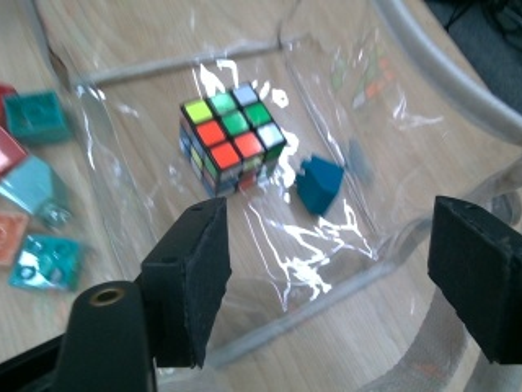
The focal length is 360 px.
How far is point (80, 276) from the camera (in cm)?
23.6
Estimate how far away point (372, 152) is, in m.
0.336
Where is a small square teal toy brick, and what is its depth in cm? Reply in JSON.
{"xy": [36, 124], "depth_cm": 24.7}
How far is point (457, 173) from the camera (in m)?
0.353
